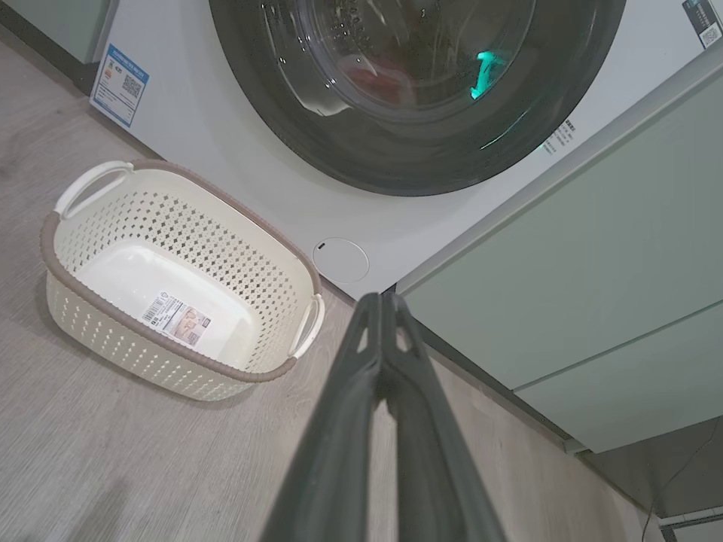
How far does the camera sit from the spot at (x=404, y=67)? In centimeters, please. Roughly 50.3 cm from the viewpoint.
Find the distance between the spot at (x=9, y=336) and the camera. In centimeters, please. Depth: 42.7 cm.
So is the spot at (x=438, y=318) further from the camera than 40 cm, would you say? Yes
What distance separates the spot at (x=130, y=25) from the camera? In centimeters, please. 52.8 cm, roughly.
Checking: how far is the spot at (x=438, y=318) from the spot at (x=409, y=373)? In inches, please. Estimated: 28.8 in.
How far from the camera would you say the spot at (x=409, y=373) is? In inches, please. Approximately 3.1 in.
